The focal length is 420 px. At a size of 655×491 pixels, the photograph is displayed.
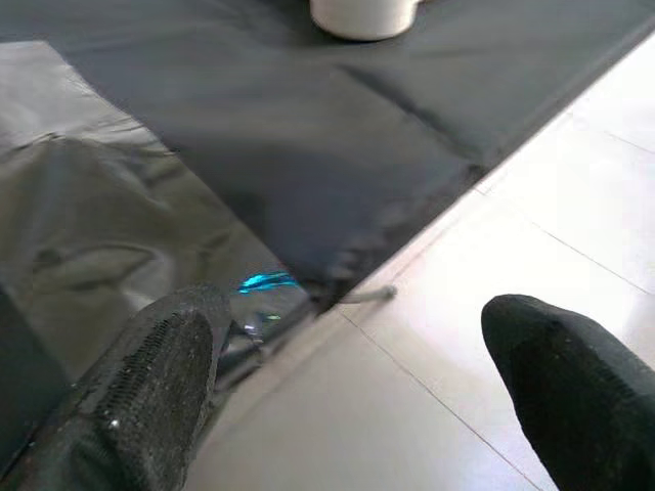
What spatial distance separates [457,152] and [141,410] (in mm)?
198

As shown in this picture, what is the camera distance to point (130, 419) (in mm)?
58

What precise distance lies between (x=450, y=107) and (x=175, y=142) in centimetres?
15.3

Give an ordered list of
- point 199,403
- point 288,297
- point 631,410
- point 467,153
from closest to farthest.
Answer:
point 631,410
point 199,403
point 288,297
point 467,153

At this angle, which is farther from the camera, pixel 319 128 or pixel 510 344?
pixel 319 128

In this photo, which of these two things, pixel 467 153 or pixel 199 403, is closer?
pixel 199 403

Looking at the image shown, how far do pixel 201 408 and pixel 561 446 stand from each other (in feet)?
0.226

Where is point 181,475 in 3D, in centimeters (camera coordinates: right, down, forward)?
(-2.7, 4.1, 7.5)

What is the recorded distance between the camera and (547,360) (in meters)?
0.078

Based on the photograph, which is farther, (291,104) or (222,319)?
(291,104)

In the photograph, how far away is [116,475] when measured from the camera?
57mm

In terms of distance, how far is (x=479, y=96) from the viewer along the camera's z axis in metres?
0.246

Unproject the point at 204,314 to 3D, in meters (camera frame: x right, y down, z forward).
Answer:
(-0.025, 0.013, 0.083)

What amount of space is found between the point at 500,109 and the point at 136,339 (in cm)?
23.4

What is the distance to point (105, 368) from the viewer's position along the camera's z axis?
6.4cm

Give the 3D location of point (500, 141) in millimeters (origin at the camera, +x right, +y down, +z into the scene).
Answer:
(93, -57, 224)

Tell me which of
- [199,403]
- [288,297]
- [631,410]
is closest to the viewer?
[631,410]

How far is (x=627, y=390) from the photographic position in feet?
0.199

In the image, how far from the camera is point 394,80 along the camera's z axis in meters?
0.255

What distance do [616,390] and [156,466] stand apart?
7.1 cm

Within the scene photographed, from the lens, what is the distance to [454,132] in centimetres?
22.7

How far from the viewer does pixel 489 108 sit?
0.784ft
